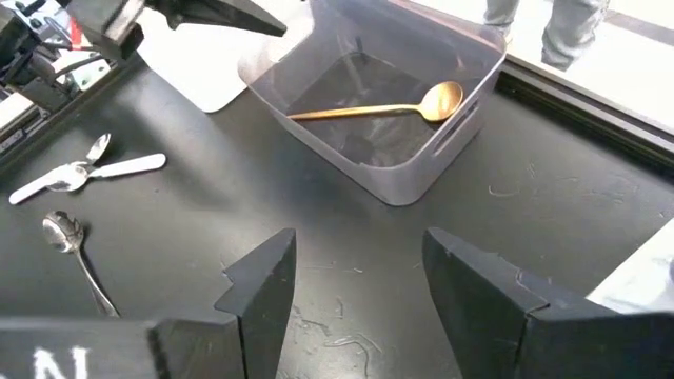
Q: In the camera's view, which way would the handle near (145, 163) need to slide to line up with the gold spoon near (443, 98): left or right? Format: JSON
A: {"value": "right"}
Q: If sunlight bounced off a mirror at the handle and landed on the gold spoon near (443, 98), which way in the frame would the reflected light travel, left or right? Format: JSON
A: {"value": "right"}
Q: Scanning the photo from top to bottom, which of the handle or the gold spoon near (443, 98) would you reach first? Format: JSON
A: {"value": "the gold spoon"}
